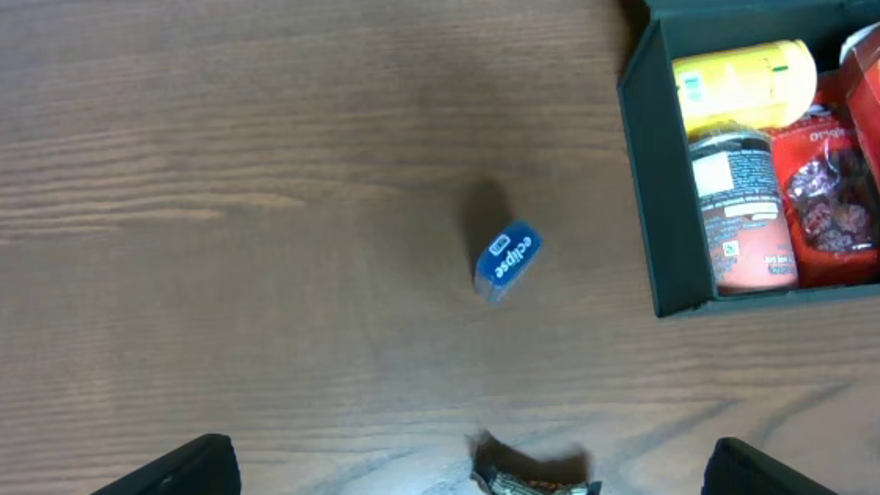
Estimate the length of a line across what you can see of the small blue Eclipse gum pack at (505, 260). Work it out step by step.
Physical size ≈ 2.3 cm
Opposite edges: (491, 247), (521, 274)
Size in the image = √((521 - 491)² + (274 - 247)²) = 40 px
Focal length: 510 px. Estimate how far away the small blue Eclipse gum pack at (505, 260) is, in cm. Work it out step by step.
Distance = focal length × physical size / size in the image = 510 × 2.3 / 40 = 29.3 cm
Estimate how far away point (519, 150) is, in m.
0.38
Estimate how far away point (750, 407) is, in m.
0.35
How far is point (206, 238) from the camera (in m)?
0.37
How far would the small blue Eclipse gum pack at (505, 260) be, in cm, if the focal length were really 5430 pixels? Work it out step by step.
Distance = focal length × physical size / size in the image = 5430 × 2.3 / 40 = 312.2 cm
